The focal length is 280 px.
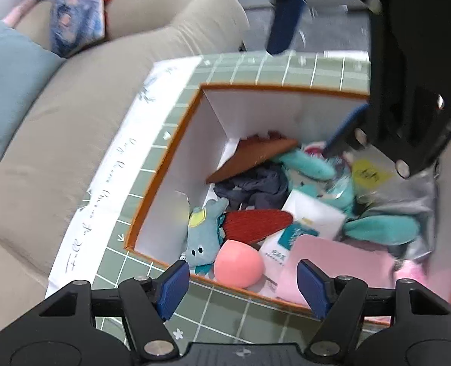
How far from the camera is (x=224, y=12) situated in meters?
0.839

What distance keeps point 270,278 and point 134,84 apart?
534 mm

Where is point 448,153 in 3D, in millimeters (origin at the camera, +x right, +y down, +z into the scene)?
(223, -33, 219)

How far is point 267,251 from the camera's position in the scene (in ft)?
0.973

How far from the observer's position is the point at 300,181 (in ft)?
1.035

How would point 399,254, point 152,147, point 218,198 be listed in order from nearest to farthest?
1. point 399,254
2. point 218,198
3. point 152,147

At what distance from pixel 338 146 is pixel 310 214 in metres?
0.150

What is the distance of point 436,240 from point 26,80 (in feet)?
3.732

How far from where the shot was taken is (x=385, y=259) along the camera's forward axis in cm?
24.0

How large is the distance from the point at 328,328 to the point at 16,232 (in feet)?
2.271

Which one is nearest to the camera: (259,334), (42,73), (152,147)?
(259,334)

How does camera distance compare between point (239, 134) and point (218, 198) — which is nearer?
point (218, 198)

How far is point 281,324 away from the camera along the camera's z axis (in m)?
0.278

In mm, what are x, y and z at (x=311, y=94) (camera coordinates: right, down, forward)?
(91, -96, 282)

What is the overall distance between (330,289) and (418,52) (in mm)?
87

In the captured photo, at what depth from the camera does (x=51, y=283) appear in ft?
1.395

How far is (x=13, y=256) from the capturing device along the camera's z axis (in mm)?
510

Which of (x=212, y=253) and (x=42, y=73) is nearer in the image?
(x=212, y=253)

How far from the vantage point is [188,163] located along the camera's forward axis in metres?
0.335

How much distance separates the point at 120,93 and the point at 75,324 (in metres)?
0.634

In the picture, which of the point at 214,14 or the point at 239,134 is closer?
the point at 239,134

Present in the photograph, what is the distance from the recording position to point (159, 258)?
30.5 cm

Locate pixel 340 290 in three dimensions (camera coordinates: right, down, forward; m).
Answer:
(0.042, 0.039, 0.092)
